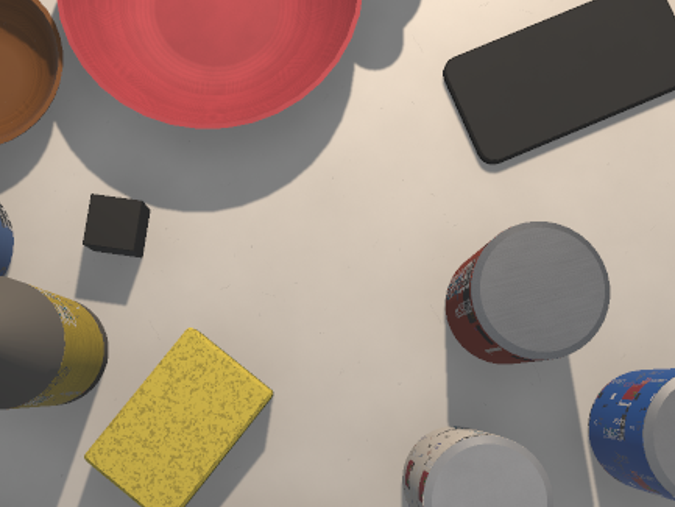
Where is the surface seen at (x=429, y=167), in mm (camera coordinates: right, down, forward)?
(60, -56, 631)

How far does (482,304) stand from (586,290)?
0.183 feet

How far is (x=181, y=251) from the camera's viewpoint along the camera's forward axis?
620 millimetres

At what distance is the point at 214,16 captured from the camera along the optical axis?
2.091 ft

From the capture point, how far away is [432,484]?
485mm

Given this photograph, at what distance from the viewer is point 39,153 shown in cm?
62.6

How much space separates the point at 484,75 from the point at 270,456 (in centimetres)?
28.0

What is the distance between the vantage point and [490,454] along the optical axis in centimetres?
48.7

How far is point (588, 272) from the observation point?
513mm

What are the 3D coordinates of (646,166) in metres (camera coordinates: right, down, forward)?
(0.201, -0.057, 0.635)

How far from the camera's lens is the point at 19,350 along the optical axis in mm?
464

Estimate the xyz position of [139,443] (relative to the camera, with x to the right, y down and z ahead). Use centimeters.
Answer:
(-11.7, 11.3, 57.1)

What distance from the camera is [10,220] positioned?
2.012 ft

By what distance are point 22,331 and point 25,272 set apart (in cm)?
15.8

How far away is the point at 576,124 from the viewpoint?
629 mm
